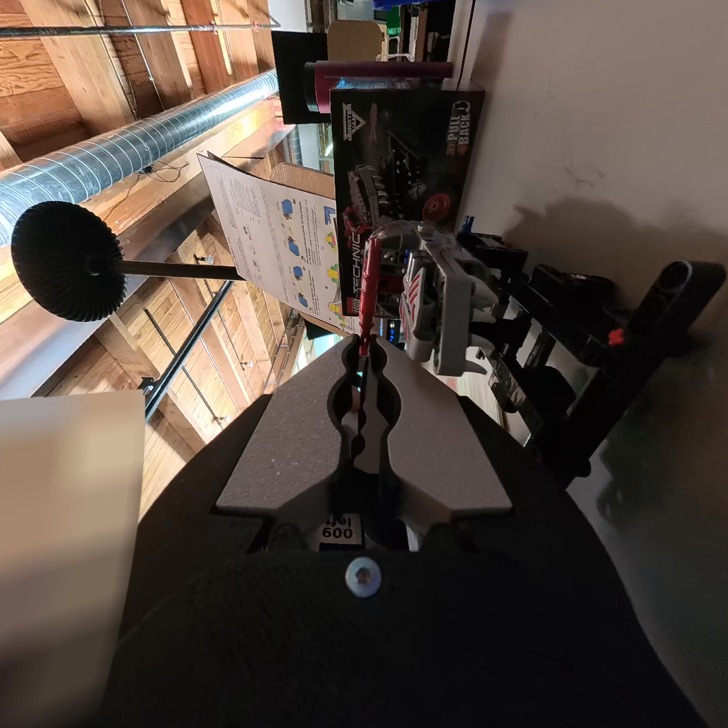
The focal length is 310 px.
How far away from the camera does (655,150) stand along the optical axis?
0.311 feet

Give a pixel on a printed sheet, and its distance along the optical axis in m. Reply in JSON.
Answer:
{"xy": [275, 236], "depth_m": 0.618}

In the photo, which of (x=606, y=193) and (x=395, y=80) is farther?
(x=395, y=80)

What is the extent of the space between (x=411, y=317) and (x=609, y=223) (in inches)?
3.24

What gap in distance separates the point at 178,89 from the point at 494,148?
4854mm

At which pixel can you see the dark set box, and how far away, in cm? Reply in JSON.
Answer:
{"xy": [406, 177], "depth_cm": 32.6}

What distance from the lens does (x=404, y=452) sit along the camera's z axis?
7.6cm

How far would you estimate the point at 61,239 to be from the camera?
1.015m

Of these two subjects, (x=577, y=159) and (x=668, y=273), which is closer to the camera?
(x=668, y=273)

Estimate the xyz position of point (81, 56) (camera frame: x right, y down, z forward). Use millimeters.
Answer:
(-2201, -2396, 2378)

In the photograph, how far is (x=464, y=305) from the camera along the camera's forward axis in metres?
0.089

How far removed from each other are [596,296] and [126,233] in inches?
126.12

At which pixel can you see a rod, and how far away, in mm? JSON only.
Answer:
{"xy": [182, 270], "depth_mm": 1082}

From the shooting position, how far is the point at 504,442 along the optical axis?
79 mm

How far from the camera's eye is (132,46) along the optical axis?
311.7 cm

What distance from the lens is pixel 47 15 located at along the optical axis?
7.240ft

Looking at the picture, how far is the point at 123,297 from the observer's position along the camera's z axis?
128.8cm

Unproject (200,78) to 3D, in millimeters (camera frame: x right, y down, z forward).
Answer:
(-2250, -3929, 4201)

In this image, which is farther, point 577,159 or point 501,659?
point 577,159

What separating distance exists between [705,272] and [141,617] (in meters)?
0.123
